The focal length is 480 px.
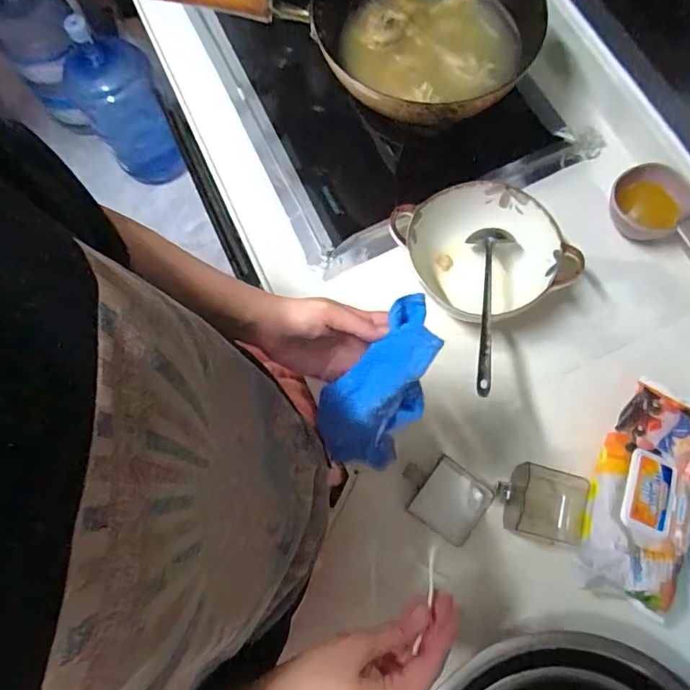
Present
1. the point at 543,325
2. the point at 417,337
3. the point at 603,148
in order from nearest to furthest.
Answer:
the point at 417,337, the point at 543,325, the point at 603,148

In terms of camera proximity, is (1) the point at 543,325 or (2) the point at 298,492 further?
(1) the point at 543,325

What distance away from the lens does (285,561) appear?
37.3 cm

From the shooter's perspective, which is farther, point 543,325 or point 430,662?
point 543,325

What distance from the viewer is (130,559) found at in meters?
0.238

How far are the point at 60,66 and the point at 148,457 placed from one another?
1.719 m

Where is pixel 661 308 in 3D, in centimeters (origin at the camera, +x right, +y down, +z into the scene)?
(44.7, -5.0, 64.6)

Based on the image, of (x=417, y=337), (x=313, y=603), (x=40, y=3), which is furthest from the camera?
(x=40, y=3)

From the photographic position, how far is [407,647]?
0.340 meters

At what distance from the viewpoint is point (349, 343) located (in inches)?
18.42

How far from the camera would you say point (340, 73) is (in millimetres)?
649

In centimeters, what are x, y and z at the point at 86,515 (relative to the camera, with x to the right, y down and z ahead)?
(-12.2, 8.1, 23.1)

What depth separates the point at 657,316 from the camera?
64.5 centimetres

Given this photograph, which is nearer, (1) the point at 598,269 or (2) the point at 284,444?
(2) the point at 284,444

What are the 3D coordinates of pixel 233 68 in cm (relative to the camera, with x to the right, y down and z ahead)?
(-18.1, -45.7, 86.1)

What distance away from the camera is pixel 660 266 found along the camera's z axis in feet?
2.172

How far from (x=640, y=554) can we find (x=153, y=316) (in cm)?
55.8

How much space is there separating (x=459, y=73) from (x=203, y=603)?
28.21 inches

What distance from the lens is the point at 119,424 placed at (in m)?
0.251

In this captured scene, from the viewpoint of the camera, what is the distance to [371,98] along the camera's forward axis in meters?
0.644

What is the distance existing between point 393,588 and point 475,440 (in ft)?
0.674

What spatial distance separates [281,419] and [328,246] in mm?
355

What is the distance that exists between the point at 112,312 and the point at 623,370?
62.3 cm
